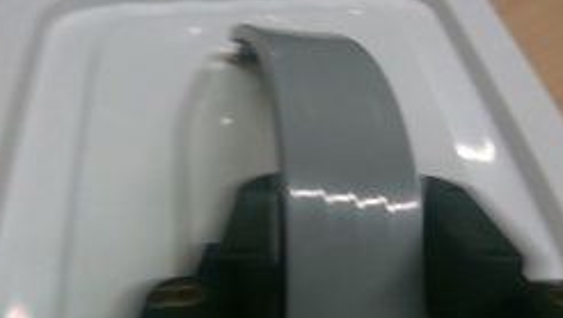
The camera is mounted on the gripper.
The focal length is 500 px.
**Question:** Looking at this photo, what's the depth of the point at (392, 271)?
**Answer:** The range from the camera to the point at (392, 271) is 84 mm.

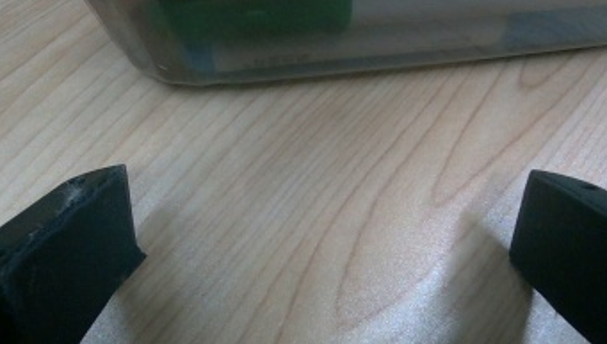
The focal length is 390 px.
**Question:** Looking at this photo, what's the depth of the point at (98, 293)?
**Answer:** The range from the camera to the point at (98, 293) is 73 mm.

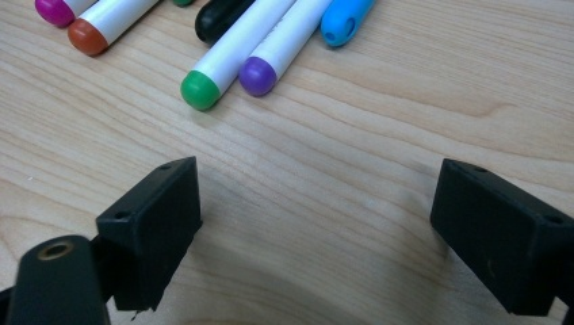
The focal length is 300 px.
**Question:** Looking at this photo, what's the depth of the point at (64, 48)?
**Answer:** The range from the camera to the point at (64, 48) is 143 mm.

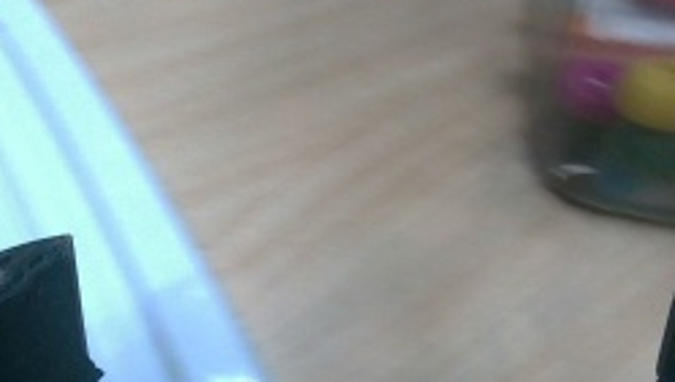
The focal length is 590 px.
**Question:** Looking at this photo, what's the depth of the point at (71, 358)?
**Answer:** The range from the camera to the point at (71, 358) is 78 mm.

